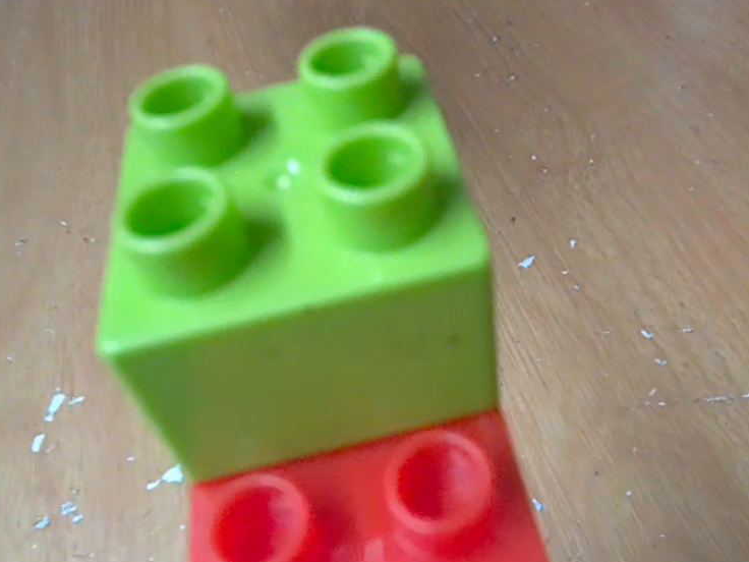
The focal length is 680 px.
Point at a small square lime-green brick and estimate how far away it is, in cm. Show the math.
Pixel: (299, 266)
Opposite edges: (102, 297), (471, 205)
Size in the image = √((471 - 102)² + (297 - 205)²) = 380 px
Physical size ≈ 3.4 cm
Depth = focal length × physical size / size in the image = 680 × 3.4 / 380 = 6.1 cm
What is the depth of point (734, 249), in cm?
26.4
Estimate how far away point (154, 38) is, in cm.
42.2
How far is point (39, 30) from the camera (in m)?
0.446
